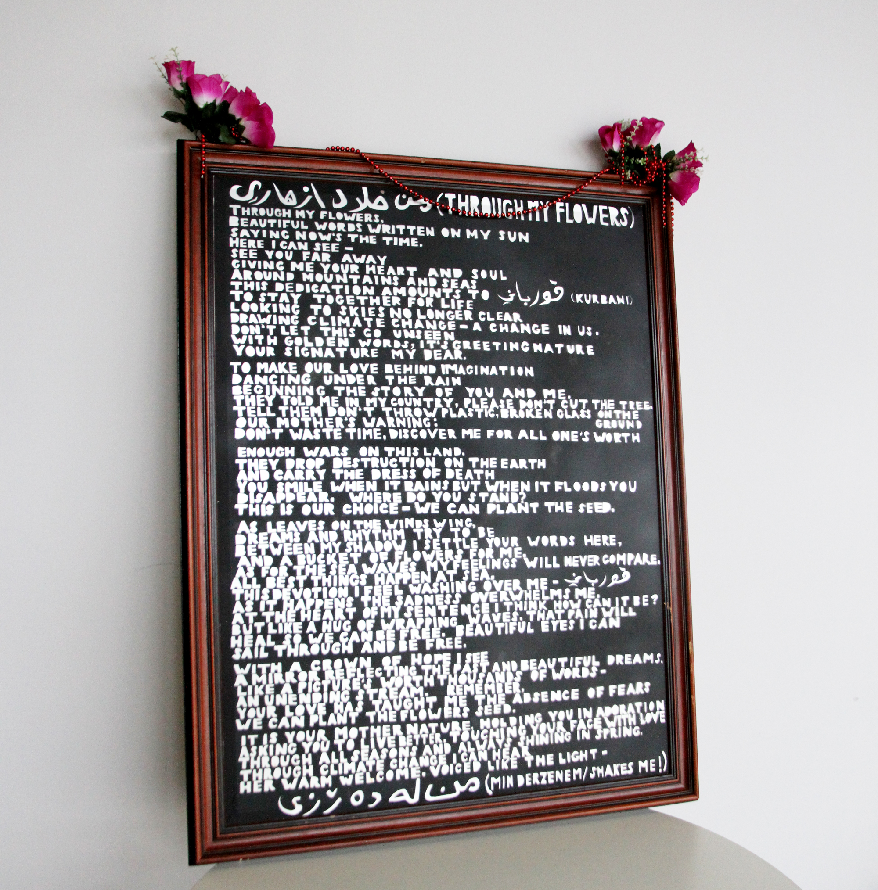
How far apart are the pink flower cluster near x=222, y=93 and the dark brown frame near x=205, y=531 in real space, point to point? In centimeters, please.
About 49.8 centimetres

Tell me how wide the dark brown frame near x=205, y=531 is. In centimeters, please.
About 57.3 centimetres

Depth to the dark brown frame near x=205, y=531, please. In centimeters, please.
About 100.9 centimetres

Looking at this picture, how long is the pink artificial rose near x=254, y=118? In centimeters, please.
About 7.2 centimetres

